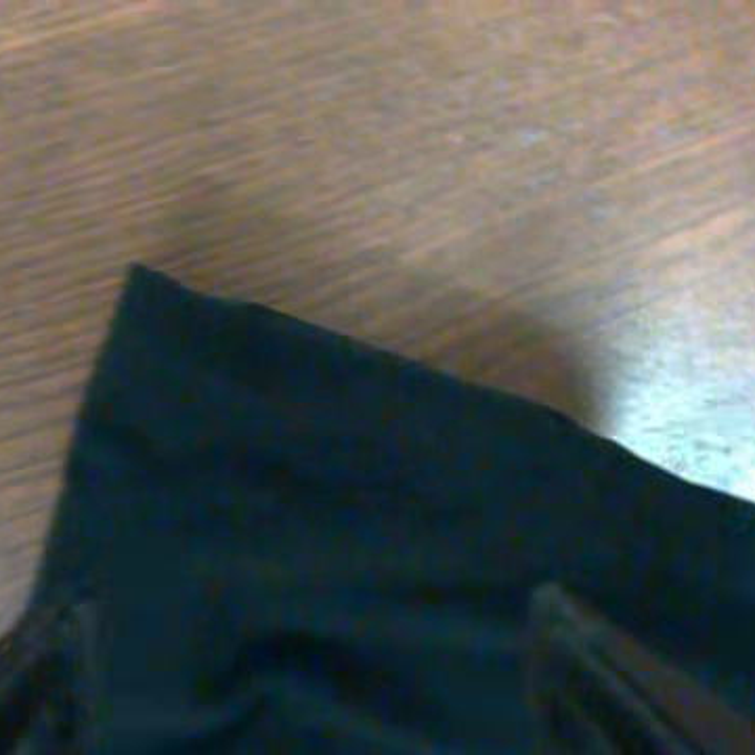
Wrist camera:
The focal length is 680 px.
Operator: Can you tell me the distance from the gripper's fingers to the dark cloth near (336, 483) in inches? If something is missing from the image, reply "N/A".
Robot: 2.6 in
